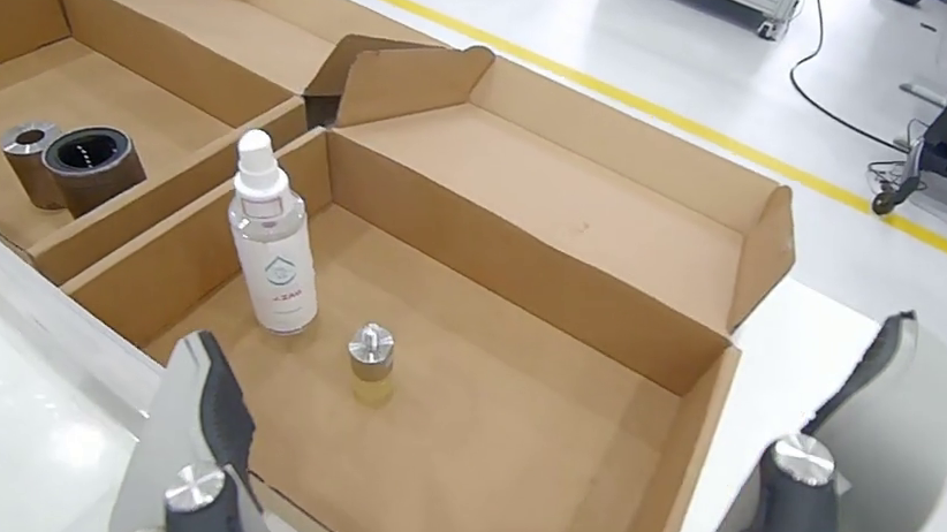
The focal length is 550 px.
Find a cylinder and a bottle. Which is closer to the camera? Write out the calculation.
Cylinder: pixel (25, 161), depth ≈ 35.7 cm
Bottle: pixel (272, 252), depth ≈ 30.2 cm
Compare the depths: 30.2 < 35.7
Closer: bottle
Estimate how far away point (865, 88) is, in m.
2.235
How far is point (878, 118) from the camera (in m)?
2.079
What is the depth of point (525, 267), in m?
0.385
